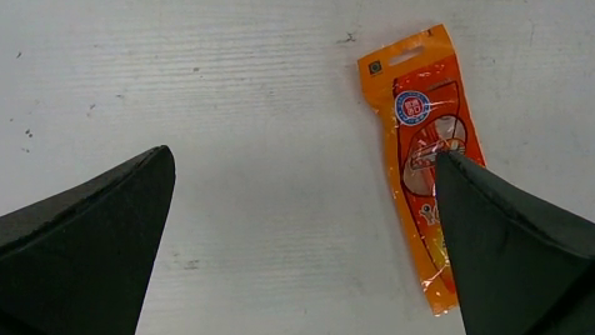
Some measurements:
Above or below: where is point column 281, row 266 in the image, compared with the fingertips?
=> In the image, point column 281, row 266 is below the fingertips.
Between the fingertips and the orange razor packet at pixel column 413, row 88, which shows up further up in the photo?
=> The orange razor packet at pixel column 413, row 88 is further up in the photo.
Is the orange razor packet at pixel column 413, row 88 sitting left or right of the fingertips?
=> Easy: right.
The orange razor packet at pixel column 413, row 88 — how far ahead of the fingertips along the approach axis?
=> Looks like 5.2 inches.
